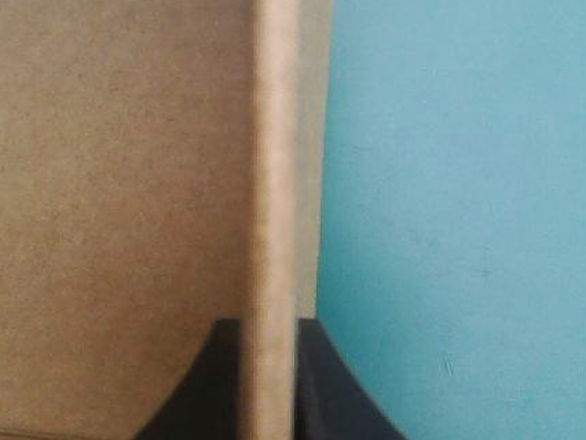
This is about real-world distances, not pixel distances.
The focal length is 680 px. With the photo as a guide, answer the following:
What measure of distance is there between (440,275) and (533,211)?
0.140 feet

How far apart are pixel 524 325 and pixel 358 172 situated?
3.31 inches

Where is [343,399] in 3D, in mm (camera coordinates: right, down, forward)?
(7, 24, 92)

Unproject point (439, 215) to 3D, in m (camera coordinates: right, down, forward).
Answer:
(0.056, -0.002, 0.266)

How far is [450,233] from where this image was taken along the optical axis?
0.265 metres

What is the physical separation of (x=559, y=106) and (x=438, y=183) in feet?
0.178

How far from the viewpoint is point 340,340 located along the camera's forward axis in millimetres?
265

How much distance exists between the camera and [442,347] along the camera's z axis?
0.264 m

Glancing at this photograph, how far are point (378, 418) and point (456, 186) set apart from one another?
18.9 cm

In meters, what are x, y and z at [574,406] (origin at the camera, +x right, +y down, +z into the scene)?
(0.103, 0.068, 0.261)

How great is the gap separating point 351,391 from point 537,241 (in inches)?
7.47

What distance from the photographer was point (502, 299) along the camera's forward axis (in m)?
0.264

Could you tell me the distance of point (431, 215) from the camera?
266mm

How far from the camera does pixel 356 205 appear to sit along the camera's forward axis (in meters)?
0.267

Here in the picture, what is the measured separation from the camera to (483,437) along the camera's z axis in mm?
262

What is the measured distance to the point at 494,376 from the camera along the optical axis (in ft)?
0.861

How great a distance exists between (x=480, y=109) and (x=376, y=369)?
10.8 centimetres

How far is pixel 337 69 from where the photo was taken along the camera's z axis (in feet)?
0.885
